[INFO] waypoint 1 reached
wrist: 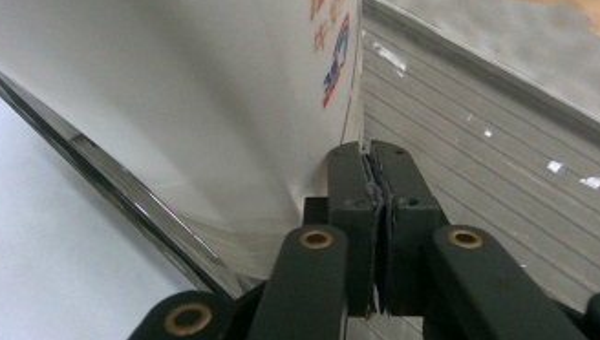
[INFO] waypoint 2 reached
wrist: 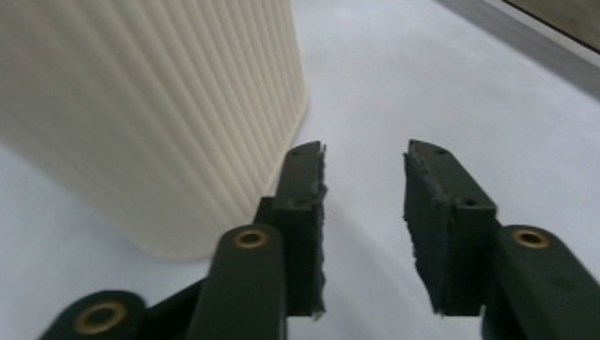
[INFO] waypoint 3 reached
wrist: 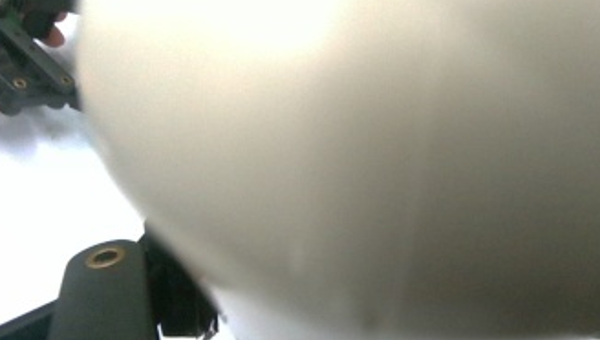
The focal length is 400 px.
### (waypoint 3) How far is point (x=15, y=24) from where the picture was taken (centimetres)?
about 22.1 centimeters

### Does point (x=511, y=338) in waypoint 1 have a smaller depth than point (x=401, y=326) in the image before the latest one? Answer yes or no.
yes

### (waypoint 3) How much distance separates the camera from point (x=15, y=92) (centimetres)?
about 20.3 centimeters

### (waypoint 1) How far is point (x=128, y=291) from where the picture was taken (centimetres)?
about 16.3 centimeters

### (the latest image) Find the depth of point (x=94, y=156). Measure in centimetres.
about 25.2 centimeters

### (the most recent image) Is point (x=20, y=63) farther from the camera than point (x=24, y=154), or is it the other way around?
point (x=24, y=154)

